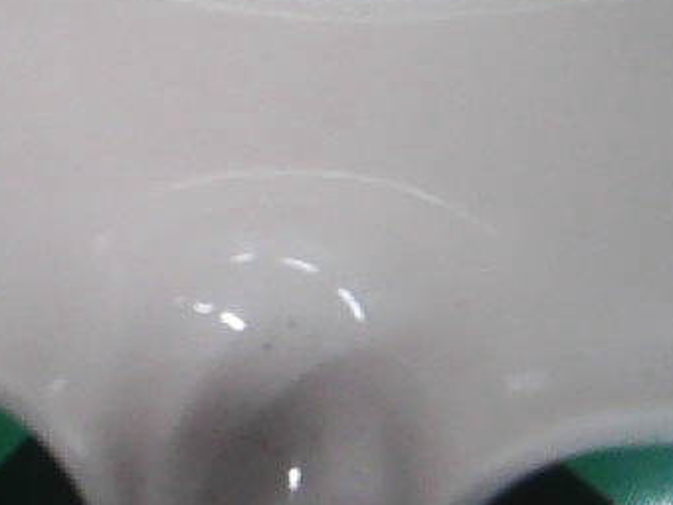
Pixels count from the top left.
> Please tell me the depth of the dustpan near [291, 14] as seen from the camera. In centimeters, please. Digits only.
11.1
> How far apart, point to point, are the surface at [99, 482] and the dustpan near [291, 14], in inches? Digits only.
2.2
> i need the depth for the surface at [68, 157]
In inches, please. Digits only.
4.1
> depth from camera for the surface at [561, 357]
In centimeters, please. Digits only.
10.3
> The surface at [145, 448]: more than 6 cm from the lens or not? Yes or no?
yes
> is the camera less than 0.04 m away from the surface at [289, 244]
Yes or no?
no
